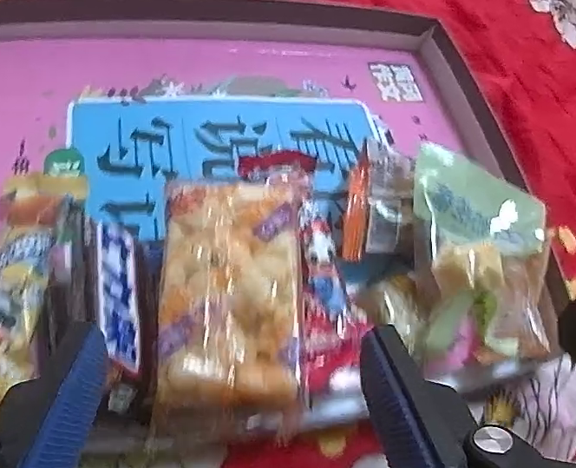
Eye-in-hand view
Where in the image do you see the green bag, and how far from the camera (in centimeters)? Format: JSON -> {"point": [480, 244], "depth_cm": 22}
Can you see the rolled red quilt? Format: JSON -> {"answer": false}
Give me the range from the camera to the red pack seen at column 324, row 287. Give it in centimeters. A rough figure will do. Format: JSON -> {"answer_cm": 20}
Could you estimate how much farther the surface at column 443, row 101 is from the camera than the dark bar seen at column 124, row 305, in centimeters? A rough figure will do. Format: JSON -> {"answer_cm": 15}
